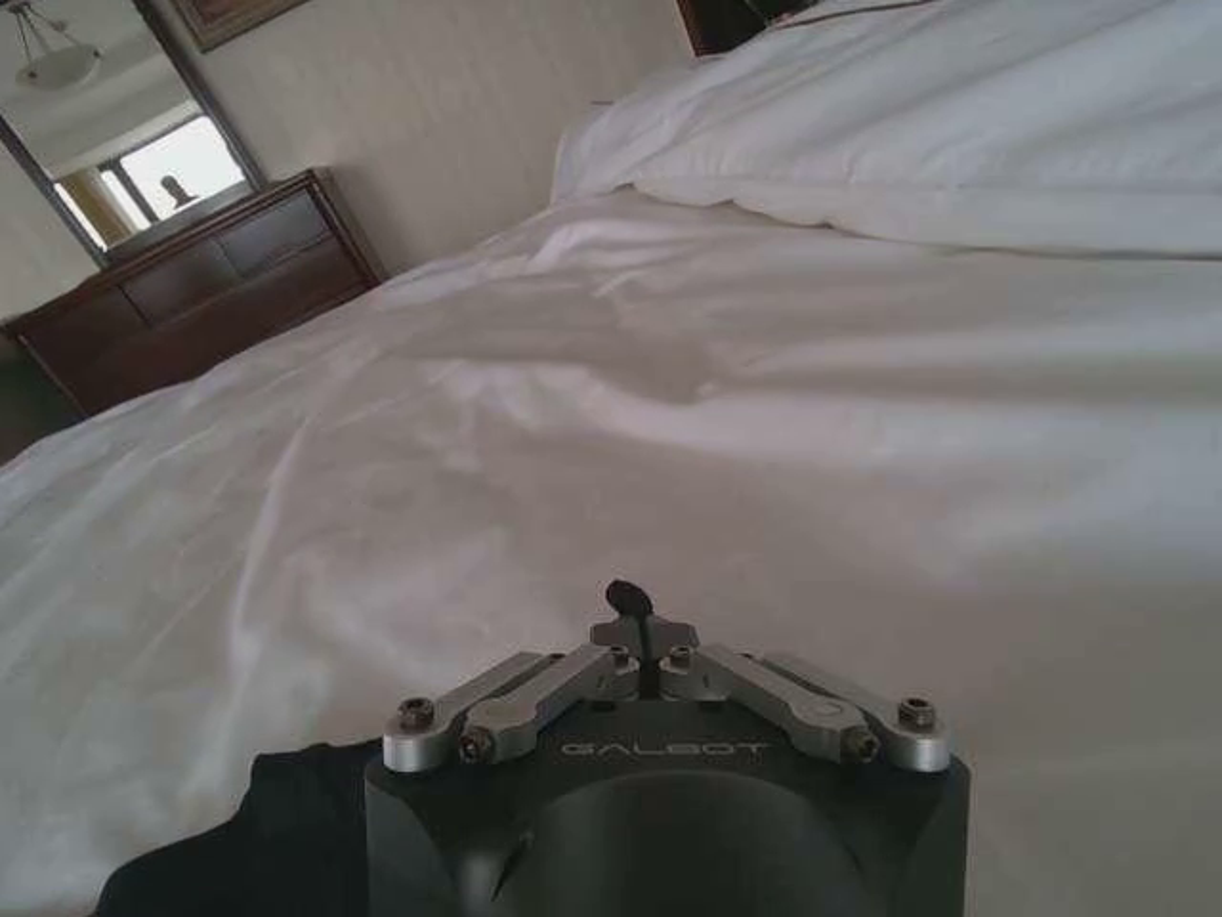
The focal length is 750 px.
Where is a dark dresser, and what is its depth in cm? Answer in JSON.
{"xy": [273, 258], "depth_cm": 257.5}
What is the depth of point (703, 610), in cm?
26.7
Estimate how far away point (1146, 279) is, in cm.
27.6
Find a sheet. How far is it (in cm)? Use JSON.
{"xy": [909, 467], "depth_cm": 26.6}
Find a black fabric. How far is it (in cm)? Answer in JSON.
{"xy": [287, 854], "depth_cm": 24.3}
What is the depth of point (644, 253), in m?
0.67
